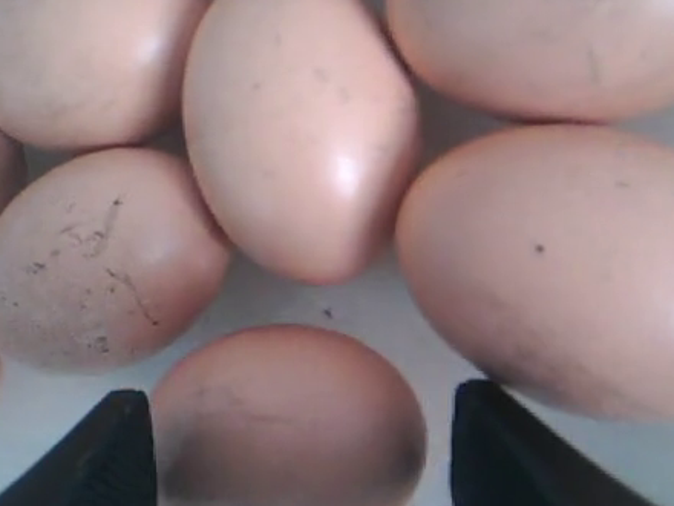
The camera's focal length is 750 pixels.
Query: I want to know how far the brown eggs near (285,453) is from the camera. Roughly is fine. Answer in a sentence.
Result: Along the camera's viewing axis, the brown eggs near (285,453) are 11 cm out.
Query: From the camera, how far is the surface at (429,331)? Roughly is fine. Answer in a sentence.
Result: The camera's distance to the surface at (429,331) comes out to 16 cm.
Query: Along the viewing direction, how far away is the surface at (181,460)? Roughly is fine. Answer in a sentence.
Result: The distance between the lens and the surface at (181,460) is 12 cm.
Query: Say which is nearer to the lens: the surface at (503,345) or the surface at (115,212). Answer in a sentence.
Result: For the surface at (503,345) versus the surface at (115,212), closer to the camera is the surface at (503,345).
